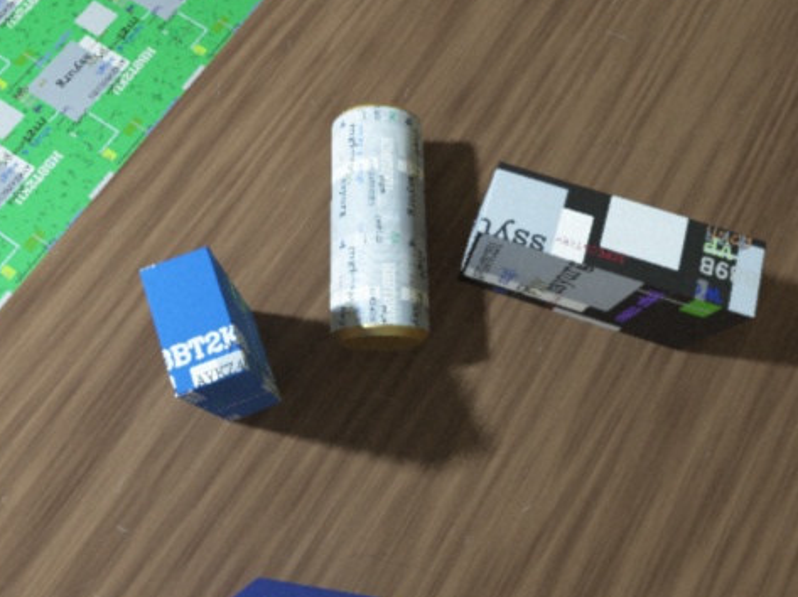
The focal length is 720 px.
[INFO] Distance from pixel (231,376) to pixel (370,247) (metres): 0.114 m
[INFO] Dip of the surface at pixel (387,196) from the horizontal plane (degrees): 10 degrees
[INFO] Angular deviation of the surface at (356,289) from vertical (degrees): 62 degrees
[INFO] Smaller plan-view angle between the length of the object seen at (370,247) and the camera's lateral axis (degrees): 89 degrees
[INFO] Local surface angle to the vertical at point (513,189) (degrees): 90 degrees
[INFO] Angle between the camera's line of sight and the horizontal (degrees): 76 degrees
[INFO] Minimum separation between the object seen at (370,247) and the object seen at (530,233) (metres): 0.020 m
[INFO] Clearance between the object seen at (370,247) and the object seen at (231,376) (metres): 0.038 m
